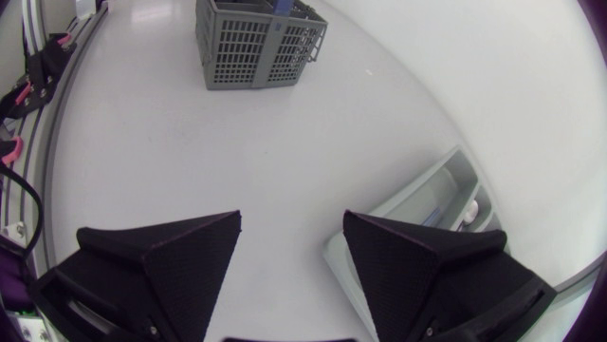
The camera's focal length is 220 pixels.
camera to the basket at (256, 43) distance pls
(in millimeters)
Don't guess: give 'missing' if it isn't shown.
227
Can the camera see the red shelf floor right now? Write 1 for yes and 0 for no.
0
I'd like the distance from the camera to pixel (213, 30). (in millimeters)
192
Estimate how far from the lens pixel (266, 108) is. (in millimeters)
283
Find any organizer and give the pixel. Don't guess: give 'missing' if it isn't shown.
(432, 199)
